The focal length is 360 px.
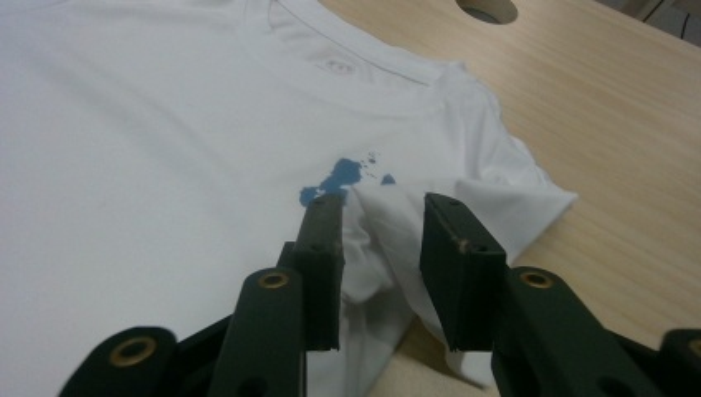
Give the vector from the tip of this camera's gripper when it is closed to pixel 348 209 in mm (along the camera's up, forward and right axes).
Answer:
(2, 44, -10)

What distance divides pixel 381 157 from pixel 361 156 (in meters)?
0.01

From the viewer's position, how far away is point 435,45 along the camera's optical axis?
0.24m

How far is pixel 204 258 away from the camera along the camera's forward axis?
0.476ft

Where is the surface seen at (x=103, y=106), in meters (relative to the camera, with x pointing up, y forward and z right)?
(0.045, 0.175, -0.121)

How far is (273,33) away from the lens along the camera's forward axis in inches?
8.75

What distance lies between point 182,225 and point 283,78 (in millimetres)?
100

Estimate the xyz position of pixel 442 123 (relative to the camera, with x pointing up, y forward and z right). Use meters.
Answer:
(0.042, 0.200, 0.051)

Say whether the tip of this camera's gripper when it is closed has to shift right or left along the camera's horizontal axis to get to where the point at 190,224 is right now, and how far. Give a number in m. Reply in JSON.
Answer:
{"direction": "left", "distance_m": 0.076}

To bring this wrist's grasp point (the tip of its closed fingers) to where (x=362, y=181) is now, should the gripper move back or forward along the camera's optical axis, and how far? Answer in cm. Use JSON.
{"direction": "forward", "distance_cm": 6.0}

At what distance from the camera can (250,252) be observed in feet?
0.49

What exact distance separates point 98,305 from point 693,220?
288mm

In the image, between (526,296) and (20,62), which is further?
(20,62)

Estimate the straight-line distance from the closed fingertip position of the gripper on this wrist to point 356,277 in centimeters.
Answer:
3.0

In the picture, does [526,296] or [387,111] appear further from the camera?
[387,111]

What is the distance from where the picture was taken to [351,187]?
16.8 cm

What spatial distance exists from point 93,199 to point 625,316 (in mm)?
239

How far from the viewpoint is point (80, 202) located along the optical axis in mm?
150

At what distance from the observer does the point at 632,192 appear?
0.653 feet

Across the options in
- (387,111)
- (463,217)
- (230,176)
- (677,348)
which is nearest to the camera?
(677,348)

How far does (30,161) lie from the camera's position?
0.16 m

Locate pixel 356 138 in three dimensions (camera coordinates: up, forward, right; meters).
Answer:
(0.031, 0.187, 0.003)

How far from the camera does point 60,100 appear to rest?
174 mm

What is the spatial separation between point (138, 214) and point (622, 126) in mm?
280

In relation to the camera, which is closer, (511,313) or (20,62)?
(511,313)

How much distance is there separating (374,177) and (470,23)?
0.17m

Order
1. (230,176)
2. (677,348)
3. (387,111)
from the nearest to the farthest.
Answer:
(677,348), (230,176), (387,111)
